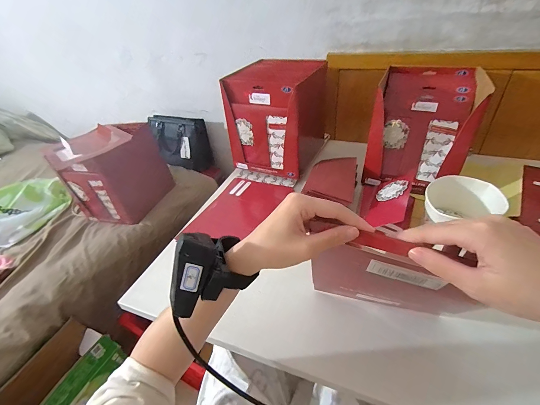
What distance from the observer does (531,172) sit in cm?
62.9

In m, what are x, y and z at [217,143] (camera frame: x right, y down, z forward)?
(-0.223, -0.250, 1.167)

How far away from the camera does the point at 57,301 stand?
0.635 metres

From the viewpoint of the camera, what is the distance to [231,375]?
0.440 metres

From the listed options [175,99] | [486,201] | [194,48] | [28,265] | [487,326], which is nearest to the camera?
[487,326]

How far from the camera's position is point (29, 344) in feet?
1.916

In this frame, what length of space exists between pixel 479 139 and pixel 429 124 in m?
0.244

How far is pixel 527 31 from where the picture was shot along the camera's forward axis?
0.657m

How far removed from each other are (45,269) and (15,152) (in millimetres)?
1044

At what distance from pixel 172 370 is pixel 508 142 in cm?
109.6

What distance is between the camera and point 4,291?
2.200ft

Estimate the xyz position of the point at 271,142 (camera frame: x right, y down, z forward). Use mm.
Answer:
(4, -151, 682)

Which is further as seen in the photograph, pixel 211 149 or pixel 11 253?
pixel 211 149

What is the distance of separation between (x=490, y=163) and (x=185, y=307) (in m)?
0.817

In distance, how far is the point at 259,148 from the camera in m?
0.798

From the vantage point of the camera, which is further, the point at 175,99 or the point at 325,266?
the point at 175,99

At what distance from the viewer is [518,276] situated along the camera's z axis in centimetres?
18.3

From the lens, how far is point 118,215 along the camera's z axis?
85.4cm

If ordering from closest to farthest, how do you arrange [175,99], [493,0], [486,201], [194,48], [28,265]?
1. [486,201]
2. [493,0]
3. [28,265]
4. [194,48]
5. [175,99]

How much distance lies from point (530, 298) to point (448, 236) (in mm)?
61

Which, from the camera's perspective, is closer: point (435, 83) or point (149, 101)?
point (435, 83)

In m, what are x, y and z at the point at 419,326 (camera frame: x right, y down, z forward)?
(0.234, 0.193, 0.426)

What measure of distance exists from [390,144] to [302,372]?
0.553 m
